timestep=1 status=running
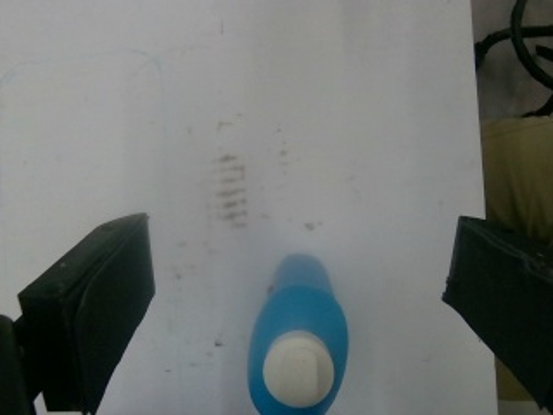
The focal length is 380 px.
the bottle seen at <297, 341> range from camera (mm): 173
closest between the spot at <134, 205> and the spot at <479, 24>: spot at <134, 205>
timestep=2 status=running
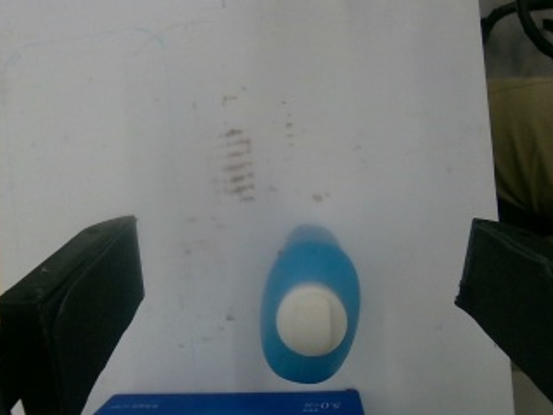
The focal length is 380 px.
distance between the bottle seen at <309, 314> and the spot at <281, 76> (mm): 261
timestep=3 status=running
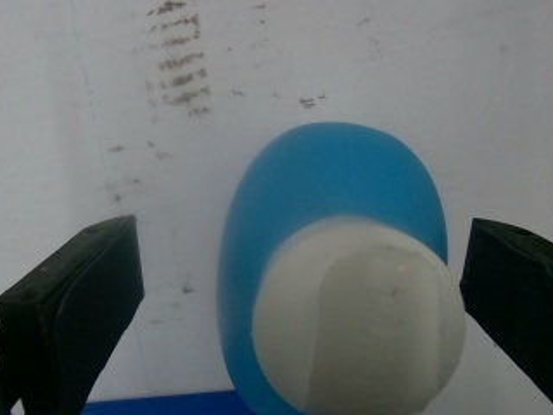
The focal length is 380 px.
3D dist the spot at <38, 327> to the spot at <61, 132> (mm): 216
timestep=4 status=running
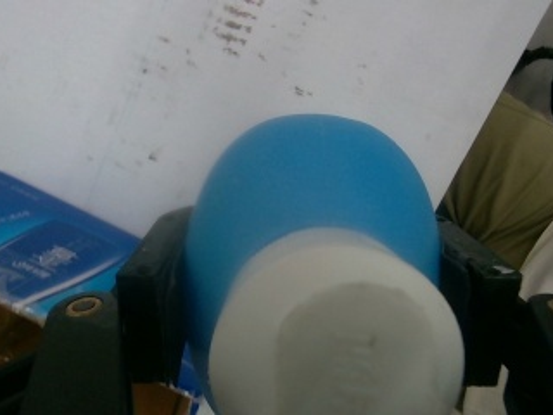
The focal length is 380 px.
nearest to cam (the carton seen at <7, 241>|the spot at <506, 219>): carton seen at <7, 241>
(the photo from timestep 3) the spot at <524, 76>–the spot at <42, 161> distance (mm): 310
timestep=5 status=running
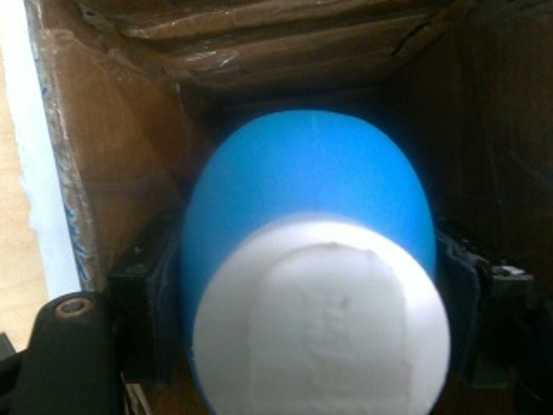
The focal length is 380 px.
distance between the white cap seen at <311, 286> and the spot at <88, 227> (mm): 46
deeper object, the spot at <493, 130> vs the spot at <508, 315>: spot at <493, 130>
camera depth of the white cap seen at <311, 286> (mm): 57
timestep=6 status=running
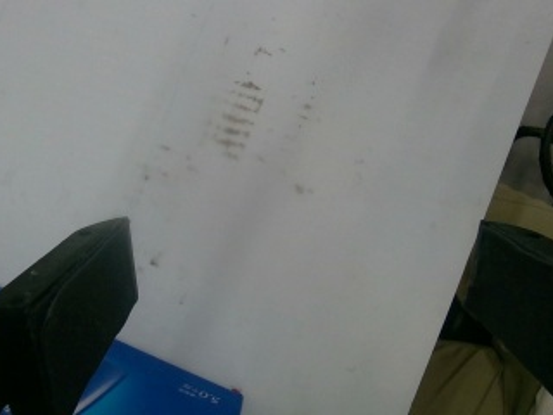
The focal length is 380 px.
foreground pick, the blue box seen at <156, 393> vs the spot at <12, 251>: blue box seen at <156, 393>
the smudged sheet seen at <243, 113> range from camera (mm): 337
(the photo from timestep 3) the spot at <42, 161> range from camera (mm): 239
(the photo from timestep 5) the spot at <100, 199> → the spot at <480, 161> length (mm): 101
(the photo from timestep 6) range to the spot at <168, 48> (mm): 338
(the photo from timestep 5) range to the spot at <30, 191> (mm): 239
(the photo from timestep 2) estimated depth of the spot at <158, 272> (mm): 371
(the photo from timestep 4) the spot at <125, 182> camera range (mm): 340
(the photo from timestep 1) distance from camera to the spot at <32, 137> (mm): 377
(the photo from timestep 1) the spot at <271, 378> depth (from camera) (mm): 170
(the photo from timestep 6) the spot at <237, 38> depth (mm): 340
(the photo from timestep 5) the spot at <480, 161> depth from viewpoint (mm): 108
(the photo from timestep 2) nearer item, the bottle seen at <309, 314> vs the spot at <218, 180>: bottle seen at <309, 314>
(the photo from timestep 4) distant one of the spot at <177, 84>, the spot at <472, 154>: spot at <472, 154>
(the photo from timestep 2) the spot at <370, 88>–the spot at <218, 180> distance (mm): 169
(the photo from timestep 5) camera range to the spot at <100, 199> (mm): 78
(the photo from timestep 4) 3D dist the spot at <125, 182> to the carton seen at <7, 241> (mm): 119
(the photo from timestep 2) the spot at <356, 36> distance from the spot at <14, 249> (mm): 410
